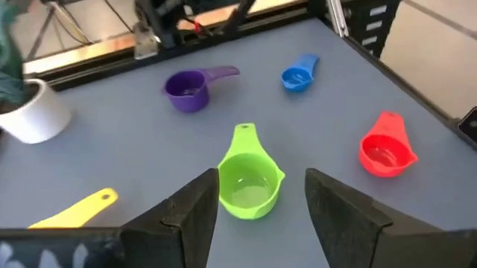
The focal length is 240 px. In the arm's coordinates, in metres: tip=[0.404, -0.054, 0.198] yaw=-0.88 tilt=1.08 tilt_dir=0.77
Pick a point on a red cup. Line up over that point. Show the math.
Red cup: at (388, 156)
Spot straight below the gripper: below the picture
Offset right in the picture ≈ 0.164 m
Offset up in the picture ≈ 0.138 m
Picture right, in the arm's axes = (cos(yaw), sin(yaw)) = (cos(-0.88), sin(-0.88)) = (0.637, -0.771)
Picture up, in the arm's axes = (-sin(yaw), cos(yaw)) = (0.771, 0.637)
Move = offset right × picture right + offset up × picture up = 0.164 × (0.637, -0.771) + 0.138 × (0.771, 0.637) = (0.211, -0.039) m
Goal = tip + move = (0.404, -0.054) + (0.211, -0.039) = (0.615, -0.093) m
Length of the move = √(0.211² + (-0.039)²) = 0.215 m
Lined up before moving (within 0.02 m)? 0.215 ≥ 0.02, so no
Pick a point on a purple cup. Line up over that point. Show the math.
Purple cup: at (186, 88)
Spot straight below the gripper: below the picture
Offset right in the picture ≈ -0.141 m
Offset up in the picture ≈ 0.320 m
Picture right, in the arm's axes = (cos(yaw), sin(yaw)) = (cos(-0.88), sin(-0.88)) = (0.637, -0.771)
Picture up, in the arm's axes = (-sin(yaw), cos(yaw)) = (0.771, 0.637)
Move = offset right × picture right + offset up × picture up = -0.141 × (0.637, -0.771) + 0.320 × (0.771, 0.637) = (0.157, 0.313) m
Goal = tip + move = (0.404, -0.054) + (0.157, 0.313) = (0.561, 0.259) m
Length of the move = √(0.157² + 0.313²) = 0.350 m
Lined up before moving (within 0.02 m)? 0.350 ≥ 0.02, so no
